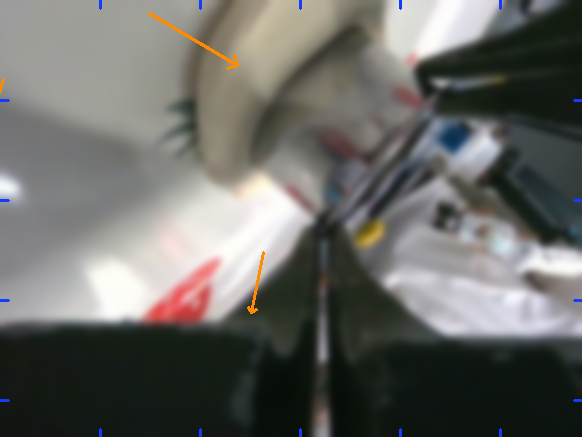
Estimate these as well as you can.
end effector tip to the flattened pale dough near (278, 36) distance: 0.07 m.
